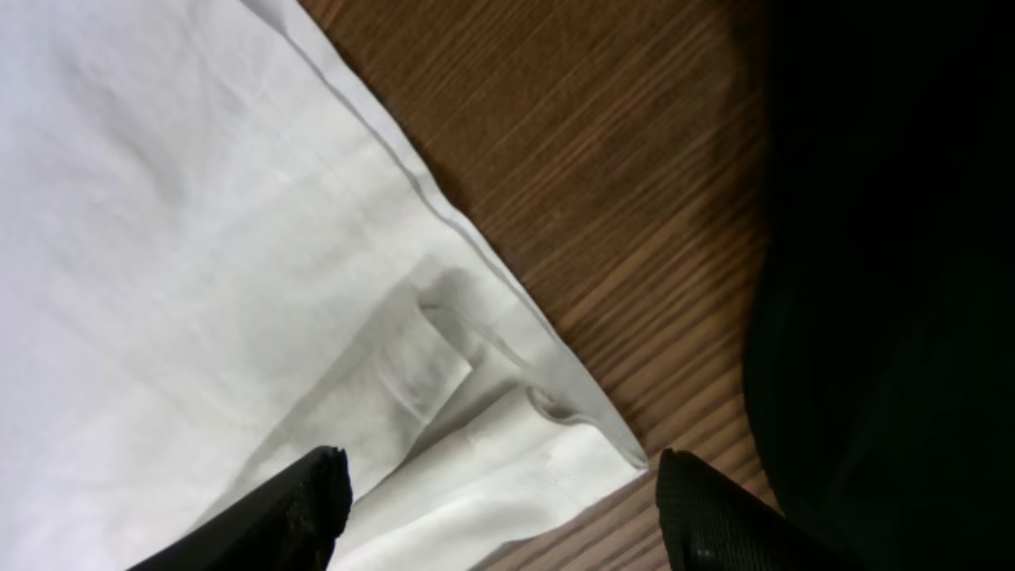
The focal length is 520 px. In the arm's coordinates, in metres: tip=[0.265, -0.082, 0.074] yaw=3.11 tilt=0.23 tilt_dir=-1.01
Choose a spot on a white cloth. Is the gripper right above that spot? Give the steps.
White cloth: at (265, 308)
Going straight down, the gripper lands at: (535, 326)
Gap right in the picture: about -0.101 m
Gap up in the picture: about 0.002 m
Picture right, in the arm's axes = (cos(yaw), sin(yaw)) = (cos(3.11), sin(3.11)) = (-1.000, 0.032)
Picture up, in the arm's axes = (-sin(yaw), cos(yaw)) = (-0.032, -1.000)
Move = gap right * picture right + gap up * picture up = -0.101 * (-1.000, 0.032) + 0.002 * (-0.032, -1.000) = (0.101, -0.005) m
Target = tip + move = (0.265, -0.082) + (0.101, -0.005) = (0.366, -0.087) m
Distance to move = sqrt(0.101^2 + (-0.005)^2) = 0.101 m
Lined up (within 0.02 m)? 0.101 >= 0.02, so no
